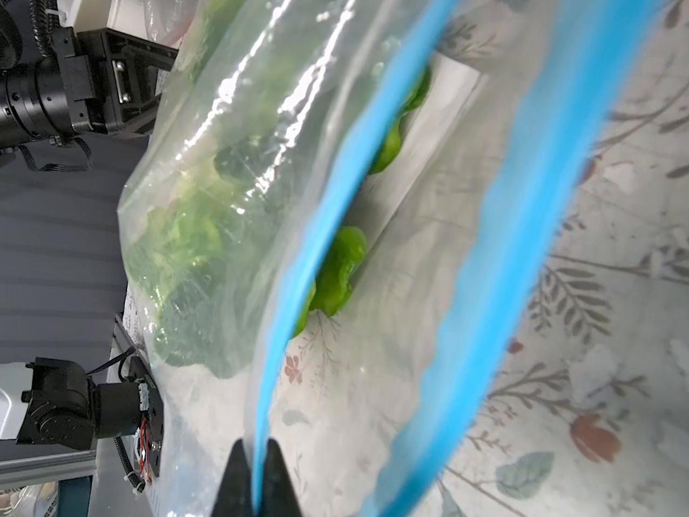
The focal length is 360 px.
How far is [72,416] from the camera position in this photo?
353 mm

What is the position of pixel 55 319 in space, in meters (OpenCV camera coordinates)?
(-0.541, 0.109, 0.582)

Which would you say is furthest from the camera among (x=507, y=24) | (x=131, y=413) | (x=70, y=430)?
(x=131, y=413)

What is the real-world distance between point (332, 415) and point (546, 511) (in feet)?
0.334

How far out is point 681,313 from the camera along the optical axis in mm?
126

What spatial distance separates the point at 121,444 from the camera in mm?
451

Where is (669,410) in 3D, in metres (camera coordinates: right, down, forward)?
(0.086, 0.039, 0.125)

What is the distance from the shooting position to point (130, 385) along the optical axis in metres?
0.429

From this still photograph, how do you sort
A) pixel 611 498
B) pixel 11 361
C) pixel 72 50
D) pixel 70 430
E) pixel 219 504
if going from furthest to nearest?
pixel 11 361 → pixel 70 430 → pixel 72 50 → pixel 611 498 → pixel 219 504

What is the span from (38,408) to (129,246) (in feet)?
1.002

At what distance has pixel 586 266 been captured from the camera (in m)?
0.142

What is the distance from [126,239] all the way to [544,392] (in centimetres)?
19.5

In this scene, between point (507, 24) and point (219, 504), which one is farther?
point (507, 24)

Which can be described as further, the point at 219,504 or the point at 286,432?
the point at 286,432

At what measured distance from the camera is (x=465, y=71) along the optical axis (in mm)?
171

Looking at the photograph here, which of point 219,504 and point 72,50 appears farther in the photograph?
point 72,50

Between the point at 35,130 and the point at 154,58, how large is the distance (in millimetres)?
106

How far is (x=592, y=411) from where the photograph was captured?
0.446 ft

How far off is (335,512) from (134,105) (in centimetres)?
27.8

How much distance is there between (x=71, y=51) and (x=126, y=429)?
1.318 feet

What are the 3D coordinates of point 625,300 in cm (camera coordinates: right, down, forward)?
(8.3, 1.2, 13.5)

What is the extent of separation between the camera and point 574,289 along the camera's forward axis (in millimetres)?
144

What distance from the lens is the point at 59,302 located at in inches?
22.93
